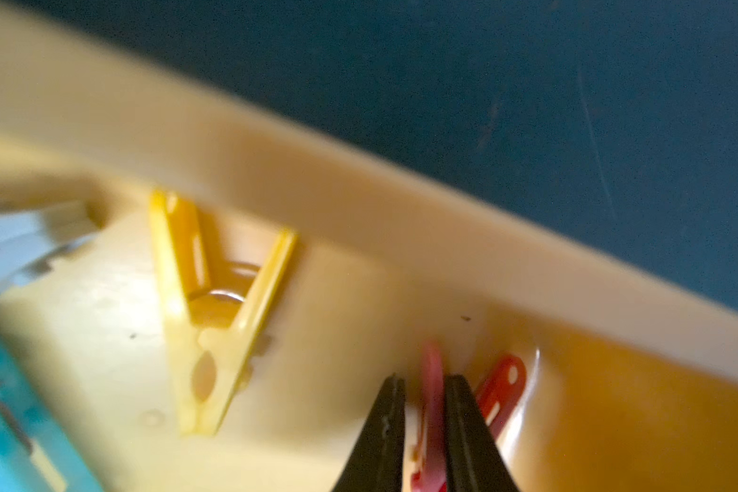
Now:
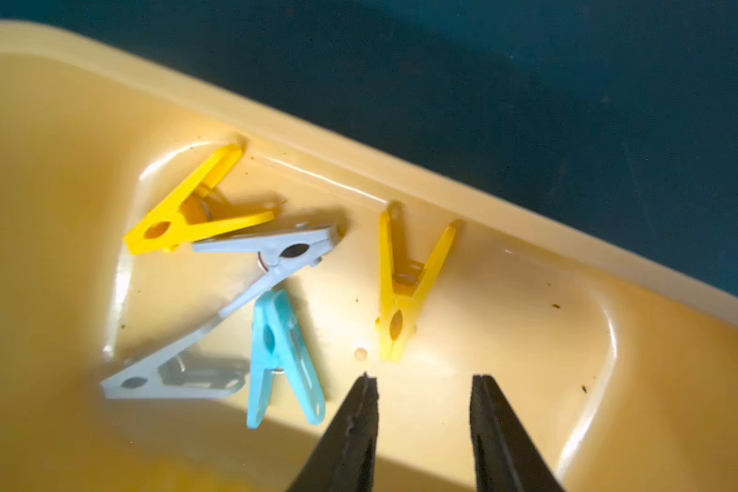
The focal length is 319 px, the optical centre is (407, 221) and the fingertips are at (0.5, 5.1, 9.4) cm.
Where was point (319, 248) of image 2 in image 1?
[21, 248]
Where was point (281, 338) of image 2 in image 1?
out of view
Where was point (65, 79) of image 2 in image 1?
out of view
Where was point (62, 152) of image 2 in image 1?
out of view
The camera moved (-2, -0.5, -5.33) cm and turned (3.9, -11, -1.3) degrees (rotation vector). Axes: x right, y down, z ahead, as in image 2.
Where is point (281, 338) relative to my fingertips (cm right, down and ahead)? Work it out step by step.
Same point in image 1: out of view, so can't triangulate
Depth: about 13.2 cm
Right of the camera: about -5.3 cm
Down from the camera: about 4.5 cm
From the fingertips = (right, down, depth) - fingertips = (-5.3, 4.5, 13.2) - (0.5, 5.1, 9.4) = (-5.8, -0.6, 3.8) cm
Would closing now pinch that exact spot? no
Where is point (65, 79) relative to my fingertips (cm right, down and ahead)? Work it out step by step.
Same point in image 1: out of view, so can't triangulate
Depth: about 8.9 cm
Right of the camera: about -9.6 cm
Down from the camera: about -3.7 cm
From the fingertips = (right, down, depth) - fingertips = (-9.6, -3.7, 8.9) - (0.5, 5.1, 9.4) = (-10.1, -8.8, -0.5) cm
Would closing now pinch that exact spot? no
